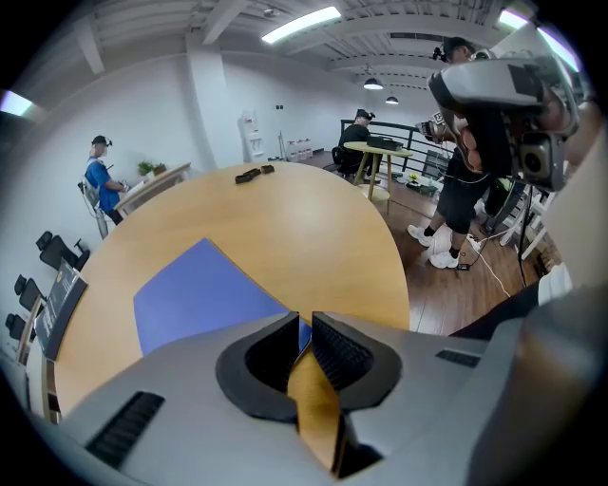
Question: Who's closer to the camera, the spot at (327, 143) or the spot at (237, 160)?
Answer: the spot at (237, 160)

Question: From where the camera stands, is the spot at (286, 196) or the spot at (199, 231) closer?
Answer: the spot at (199, 231)

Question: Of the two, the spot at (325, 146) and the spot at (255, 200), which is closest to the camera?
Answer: the spot at (255, 200)

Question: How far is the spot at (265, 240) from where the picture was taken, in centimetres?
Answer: 19.2 centimetres

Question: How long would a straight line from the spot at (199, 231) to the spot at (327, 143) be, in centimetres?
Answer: 528.4 centimetres

